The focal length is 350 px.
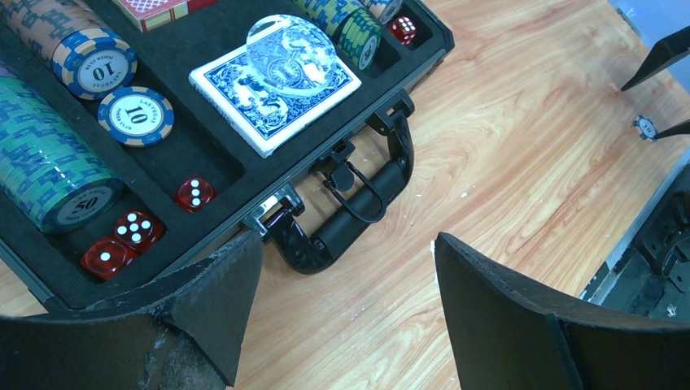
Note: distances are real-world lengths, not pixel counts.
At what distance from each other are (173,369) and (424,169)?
26.5 centimetres

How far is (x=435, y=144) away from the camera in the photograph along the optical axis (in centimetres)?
32.5

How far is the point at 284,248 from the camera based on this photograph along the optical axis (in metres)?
0.21

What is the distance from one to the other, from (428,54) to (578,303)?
24.9cm

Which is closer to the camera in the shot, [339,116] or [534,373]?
[534,373]

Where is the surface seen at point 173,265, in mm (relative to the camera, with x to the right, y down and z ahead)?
(-87, 33, 172)

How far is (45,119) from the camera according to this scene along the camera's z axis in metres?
0.17

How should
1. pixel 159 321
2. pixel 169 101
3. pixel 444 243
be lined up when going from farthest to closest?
pixel 169 101 → pixel 444 243 → pixel 159 321

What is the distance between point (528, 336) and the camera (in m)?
0.07

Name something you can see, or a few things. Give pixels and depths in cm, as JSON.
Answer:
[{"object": "blue card deck", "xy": [277, 81], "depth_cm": 21.4}, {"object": "case handle", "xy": [358, 219], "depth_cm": 24.6}]

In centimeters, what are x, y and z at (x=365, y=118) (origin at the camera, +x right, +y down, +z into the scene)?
(1.0, -5.5, 24.1)

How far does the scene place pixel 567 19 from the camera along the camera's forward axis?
48.8 centimetres

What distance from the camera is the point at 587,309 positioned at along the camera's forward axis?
0.239 ft

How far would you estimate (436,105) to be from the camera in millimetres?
343

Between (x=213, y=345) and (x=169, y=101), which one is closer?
(x=213, y=345)

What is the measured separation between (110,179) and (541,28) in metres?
0.51

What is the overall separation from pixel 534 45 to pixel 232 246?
0.47m

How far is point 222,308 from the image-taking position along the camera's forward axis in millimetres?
101
